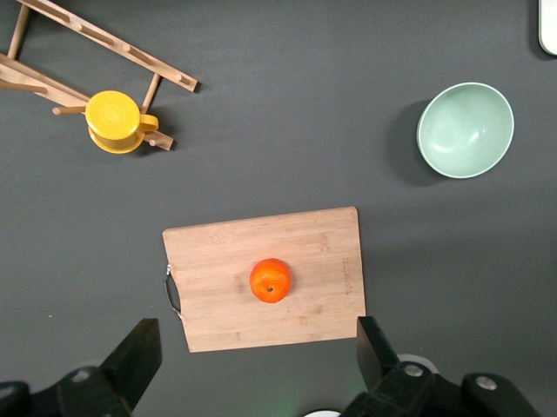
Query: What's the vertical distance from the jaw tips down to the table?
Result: Roughly 41.2 centimetres.
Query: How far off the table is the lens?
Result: Roughly 55.8 centimetres.
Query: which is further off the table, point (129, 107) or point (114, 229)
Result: Point (129, 107).
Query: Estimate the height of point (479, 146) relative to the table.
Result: Roughly 2.2 centimetres.
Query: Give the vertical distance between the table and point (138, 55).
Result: Roughly 2.7 centimetres.
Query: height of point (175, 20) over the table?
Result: Roughly 0.0 centimetres.
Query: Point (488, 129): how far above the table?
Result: Roughly 2.5 centimetres.
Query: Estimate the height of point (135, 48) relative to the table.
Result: Roughly 2.5 centimetres.
